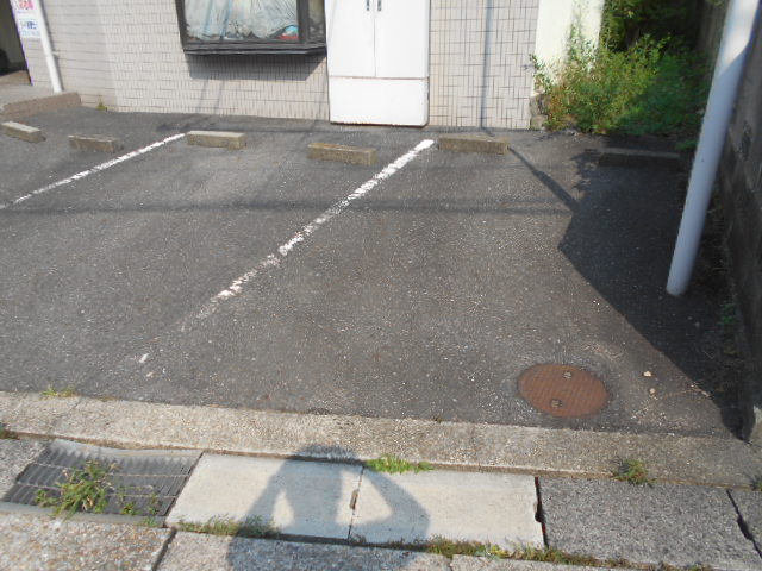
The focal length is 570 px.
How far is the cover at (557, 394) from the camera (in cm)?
226.0
